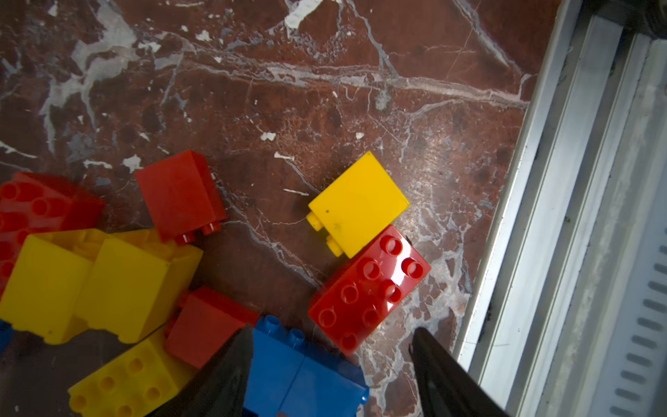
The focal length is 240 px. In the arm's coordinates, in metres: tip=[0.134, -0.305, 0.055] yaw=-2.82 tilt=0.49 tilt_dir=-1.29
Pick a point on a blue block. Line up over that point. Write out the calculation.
Blue block: at (279, 351)
Where the gripper would land: (329, 314)
Gap right in the picture ~ -0.028 m
Gap up in the picture ~ -0.020 m
Picture right, in the arm's axes = (cos(yaw), sin(yaw)) = (cos(-2.82), sin(-2.82)) = (-0.949, -0.316)
Picture up, in the arm's axes = (-sin(yaw), cos(yaw)) = (0.316, -0.949)
Move = gap right * picture right + gap up * picture up = -0.028 * (-0.949, -0.316) + (-0.020) * (0.316, -0.949) = (0.020, 0.028) m
Goal = tip + move = (0.134, -0.305) + (0.020, 0.028) = (0.154, -0.277) m
Distance to move = sqrt(0.020**2 + 0.028**2) = 0.034 m
Lined up before the move (within 0.02 m)? 0.034 >= 0.02, so no
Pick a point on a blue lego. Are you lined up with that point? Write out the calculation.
Blue lego: at (302, 383)
Where the gripper would land: (329, 314)
Gap right in the picture ~ -0.015 m
Gap up in the picture ~ -0.037 m
Picture right, in the arm's axes = (cos(yaw), sin(yaw)) = (cos(-2.82), sin(-2.82)) = (-0.949, -0.316)
Picture up, in the arm's axes = (-sin(yaw), cos(yaw)) = (0.316, -0.949)
Move = gap right * picture right + gap up * picture up = -0.015 * (-0.949, -0.316) + (-0.037) * (0.316, -0.949) = (0.003, 0.040) m
Goal = tip + move = (0.134, -0.305) + (0.003, 0.040) = (0.137, -0.265) m
Distance to move = sqrt(0.003**2 + 0.040**2) = 0.040 m
Lined up (within 0.02 m)? 0.040 >= 0.02, so no
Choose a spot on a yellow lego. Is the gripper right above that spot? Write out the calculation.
Yellow lego: at (362, 202)
Where the gripper would land: (329, 314)
Gap right in the picture ~ 0.016 m
Gap up in the picture ~ 0.054 m
Picture right, in the arm's axes = (cos(yaw), sin(yaw)) = (cos(-2.82), sin(-2.82)) = (-0.949, -0.316)
Picture up, in the arm's axes = (-sin(yaw), cos(yaw)) = (0.316, -0.949)
Move = gap right * picture right + gap up * picture up = 0.016 * (-0.949, -0.316) + 0.054 * (0.316, -0.949) = (0.002, -0.056) m
Goal = tip + move = (0.134, -0.305) + (0.002, -0.056) = (0.136, -0.361) m
Distance to move = sqrt(0.002**2 + (-0.056)**2) = 0.056 m
Lined up (within 0.02 m)? 0.056 >= 0.02, so no
